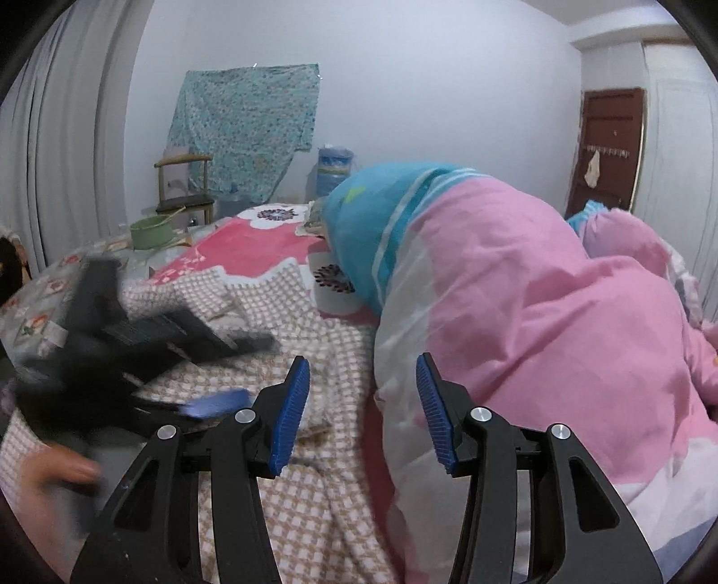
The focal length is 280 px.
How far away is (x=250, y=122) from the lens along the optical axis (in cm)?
151.7

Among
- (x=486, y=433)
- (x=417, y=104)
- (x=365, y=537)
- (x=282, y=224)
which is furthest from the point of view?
(x=417, y=104)

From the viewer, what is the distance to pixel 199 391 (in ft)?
0.71

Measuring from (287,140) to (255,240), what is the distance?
1.43 meters

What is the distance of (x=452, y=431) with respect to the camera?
6.3 centimetres

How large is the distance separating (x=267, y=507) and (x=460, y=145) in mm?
1796

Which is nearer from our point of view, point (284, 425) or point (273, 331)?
point (284, 425)

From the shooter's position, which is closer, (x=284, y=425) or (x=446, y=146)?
(x=284, y=425)

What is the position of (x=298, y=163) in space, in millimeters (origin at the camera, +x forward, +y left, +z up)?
(1670, 452, 943)

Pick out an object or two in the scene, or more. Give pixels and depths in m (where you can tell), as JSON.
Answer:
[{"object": "red floral bedsheet", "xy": [251, 252], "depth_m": 0.520}, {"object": "tan-and-white checked cloth garment", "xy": [288, 507]}]

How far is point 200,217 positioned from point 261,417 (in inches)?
73.41

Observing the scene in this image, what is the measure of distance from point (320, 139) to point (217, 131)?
2.775ft

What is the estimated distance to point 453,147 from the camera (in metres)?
1.42

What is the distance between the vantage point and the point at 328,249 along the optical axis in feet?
1.87

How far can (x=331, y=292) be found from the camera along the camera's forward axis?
1.389 ft

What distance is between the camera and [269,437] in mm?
61

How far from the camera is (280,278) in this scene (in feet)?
1.17

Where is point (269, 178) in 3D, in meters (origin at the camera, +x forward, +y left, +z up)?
(1.744, 0.686, 0.880)
